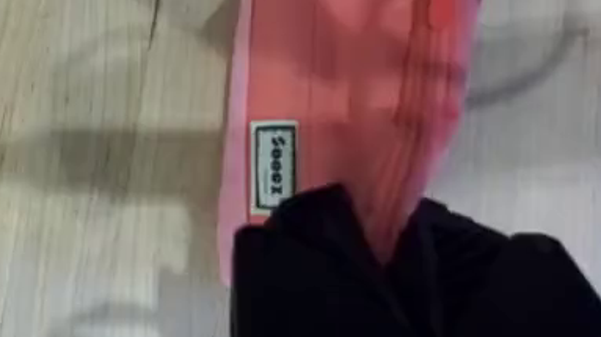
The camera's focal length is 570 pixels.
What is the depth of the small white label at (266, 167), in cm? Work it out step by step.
True size: about 1.7 cm
Opposite edges: (251, 167), (295, 167)
Size in pixels = 295 - 251 = 44 px
Distance = focal length * true size / size in pixels = 570 * 1.7 / 44 = 22.0 cm
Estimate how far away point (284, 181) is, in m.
0.22
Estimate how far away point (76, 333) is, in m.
0.25
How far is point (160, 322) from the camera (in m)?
0.26
